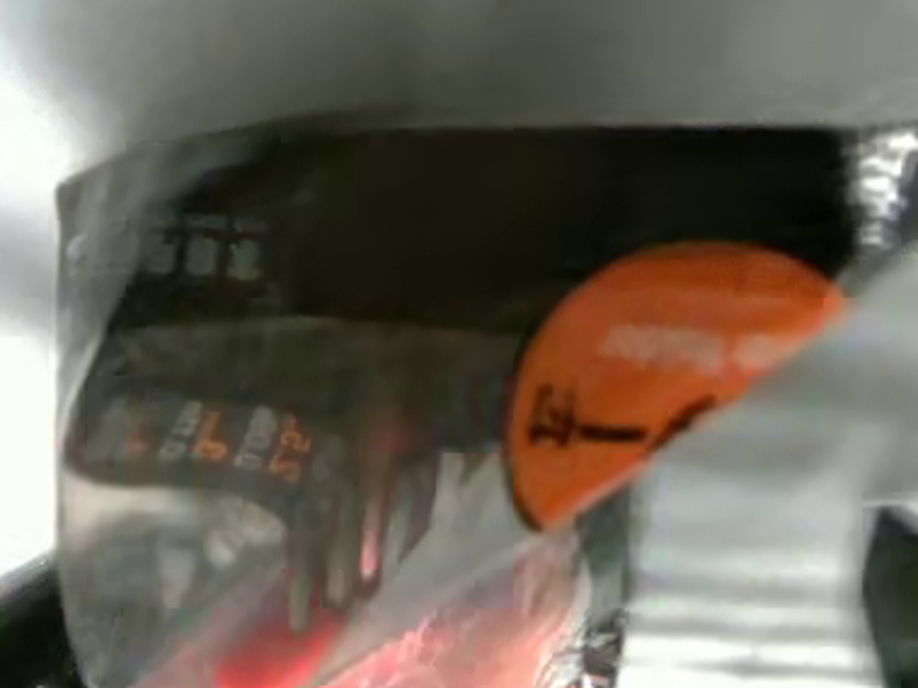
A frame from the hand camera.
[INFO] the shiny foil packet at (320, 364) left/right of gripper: left
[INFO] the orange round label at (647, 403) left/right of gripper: right
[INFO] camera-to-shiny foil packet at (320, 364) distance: 6.5 cm
